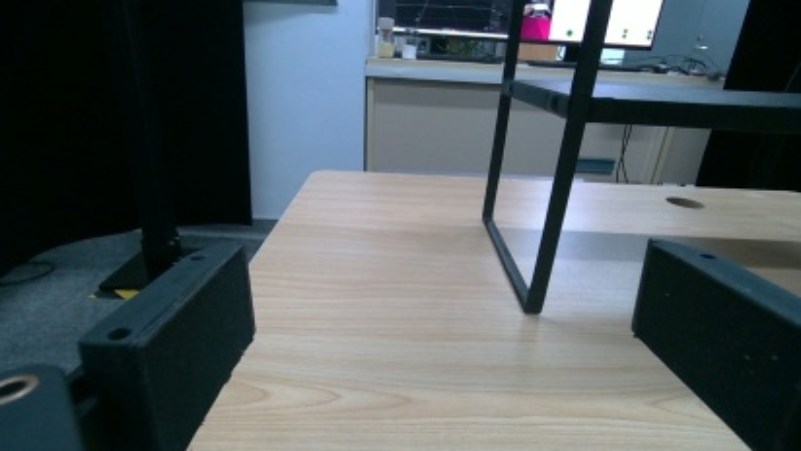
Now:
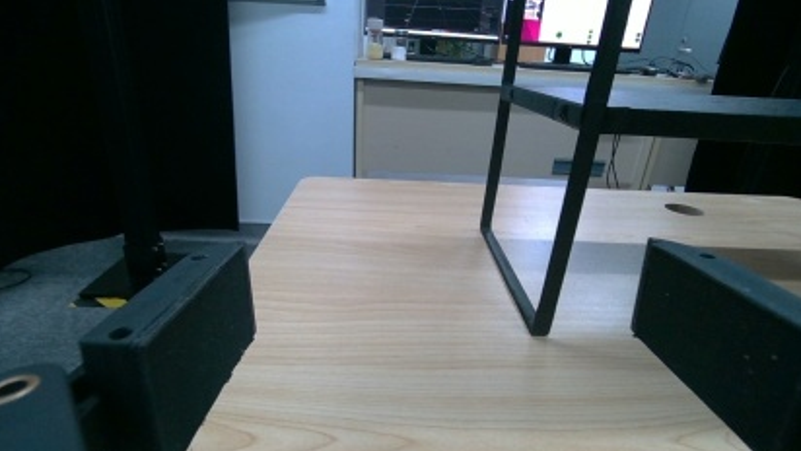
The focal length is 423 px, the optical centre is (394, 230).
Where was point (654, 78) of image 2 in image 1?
[665, 76]
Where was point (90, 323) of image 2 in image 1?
[109, 314]
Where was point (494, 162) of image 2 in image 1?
[496, 155]
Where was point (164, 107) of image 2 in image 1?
[180, 106]
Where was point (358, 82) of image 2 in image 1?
[369, 80]
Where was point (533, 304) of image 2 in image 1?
[527, 285]
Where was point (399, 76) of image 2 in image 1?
[409, 75]
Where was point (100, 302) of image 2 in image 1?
[119, 294]
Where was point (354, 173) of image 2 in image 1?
[365, 169]
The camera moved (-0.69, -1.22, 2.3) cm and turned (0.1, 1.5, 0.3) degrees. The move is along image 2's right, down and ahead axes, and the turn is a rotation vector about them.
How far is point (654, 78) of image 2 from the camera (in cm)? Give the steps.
In image 1: (665, 76)
Lens distortion: small
With the camera's turn undone = (665, 76) rotated by (-0.1, -1.5, -0.3) degrees = (649, 78)
Shift in x = 649 - 654 = -5 px, too small to triangulate
Depth by eye: about 163.6 cm
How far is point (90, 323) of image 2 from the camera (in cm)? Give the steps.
In image 1: (109, 314)
Lens distortion: small
With the camera's turn undone = (109, 314) rotated by (-0.1, -1.5, -0.3) degrees = (93, 318)
Shift in y = 318 - 323 = -5 px, too small to triangulate
Depth by eye: about 123.0 cm
